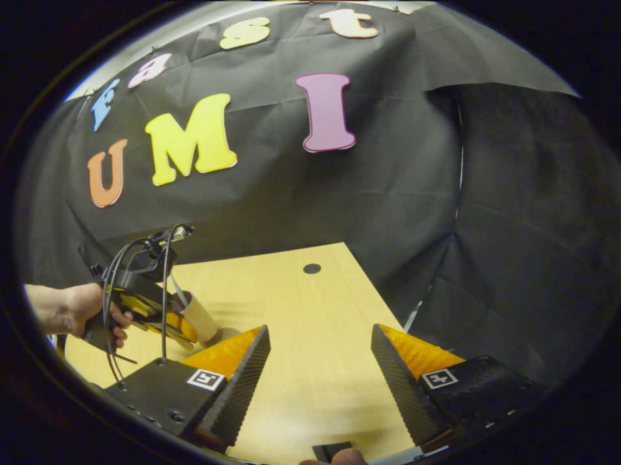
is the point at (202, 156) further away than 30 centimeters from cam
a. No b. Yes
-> b. Yes
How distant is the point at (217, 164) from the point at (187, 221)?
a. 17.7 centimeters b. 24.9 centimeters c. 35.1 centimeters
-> b. 24.9 centimeters
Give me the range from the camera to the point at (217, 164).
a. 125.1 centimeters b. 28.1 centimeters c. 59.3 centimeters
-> c. 59.3 centimeters
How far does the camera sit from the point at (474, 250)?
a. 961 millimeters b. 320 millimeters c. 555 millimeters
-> c. 555 millimeters
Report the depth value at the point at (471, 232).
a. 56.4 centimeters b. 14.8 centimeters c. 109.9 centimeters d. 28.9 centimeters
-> a. 56.4 centimeters
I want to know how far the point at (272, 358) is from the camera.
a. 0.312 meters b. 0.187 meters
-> a. 0.312 meters
